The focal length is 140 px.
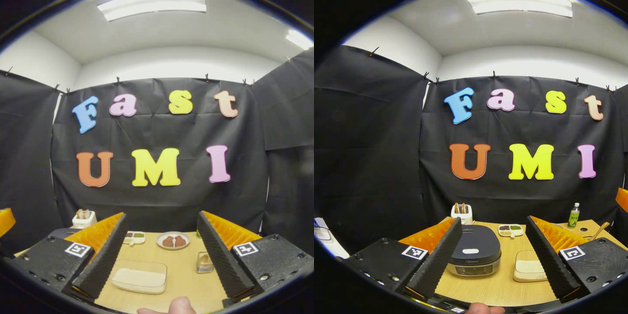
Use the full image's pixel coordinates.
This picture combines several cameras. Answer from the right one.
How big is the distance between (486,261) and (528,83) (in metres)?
1.29

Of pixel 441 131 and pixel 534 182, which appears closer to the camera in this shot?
pixel 534 182

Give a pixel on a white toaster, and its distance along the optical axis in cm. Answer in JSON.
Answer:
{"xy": [461, 213], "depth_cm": 68.2}

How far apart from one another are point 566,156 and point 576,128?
261mm

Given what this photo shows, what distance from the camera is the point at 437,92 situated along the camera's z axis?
117.4 cm

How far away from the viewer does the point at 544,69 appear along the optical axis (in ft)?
3.44

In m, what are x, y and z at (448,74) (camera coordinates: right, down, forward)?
(-0.326, -1.094, 1.371)

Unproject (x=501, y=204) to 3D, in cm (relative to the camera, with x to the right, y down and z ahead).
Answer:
(20.4, 38.1, 91.7)

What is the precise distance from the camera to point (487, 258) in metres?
0.28

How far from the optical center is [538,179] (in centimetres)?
87.7

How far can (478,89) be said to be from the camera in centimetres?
107.4

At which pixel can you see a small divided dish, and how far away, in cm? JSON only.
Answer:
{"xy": [511, 230], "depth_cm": 68.3}

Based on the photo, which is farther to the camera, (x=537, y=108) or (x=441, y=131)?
(x=441, y=131)

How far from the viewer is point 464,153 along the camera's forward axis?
104.1cm

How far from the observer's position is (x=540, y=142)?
2.907 feet

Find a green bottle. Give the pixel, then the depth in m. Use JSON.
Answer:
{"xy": [573, 216], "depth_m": 0.565}

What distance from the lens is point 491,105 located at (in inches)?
39.95

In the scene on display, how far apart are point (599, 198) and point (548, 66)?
1.55m

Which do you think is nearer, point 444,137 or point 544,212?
point 544,212

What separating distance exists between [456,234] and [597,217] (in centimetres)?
108.9

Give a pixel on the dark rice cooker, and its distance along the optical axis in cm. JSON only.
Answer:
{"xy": [473, 255], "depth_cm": 29.3}
